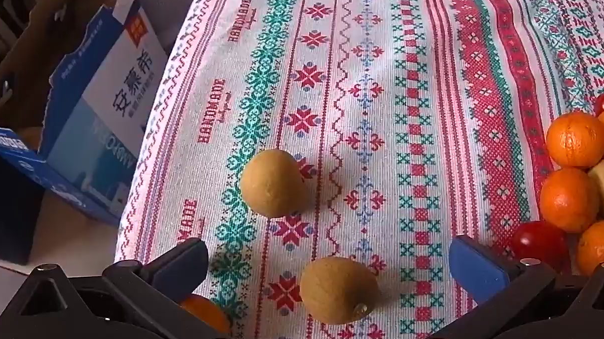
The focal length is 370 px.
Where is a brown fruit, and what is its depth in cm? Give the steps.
Position in the image: (338, 291)
Endpoints: (301, 299), (376, 280)
Size in the image = sqrt((376 - 301)^2 + (299 - 280)^2) = 77 px
True size ≈ 2.8 cm
Distance from the camera = focal length * true size / size in the image = 370 * 2.8 / 77 = 13.5 cm
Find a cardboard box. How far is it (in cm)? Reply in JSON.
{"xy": [64, 107], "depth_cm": 30.8}
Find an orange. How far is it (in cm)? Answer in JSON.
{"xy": [568, 197], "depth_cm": 13.9}
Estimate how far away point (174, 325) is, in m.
0.065
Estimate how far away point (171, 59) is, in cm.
22.1
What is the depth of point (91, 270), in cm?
47.3
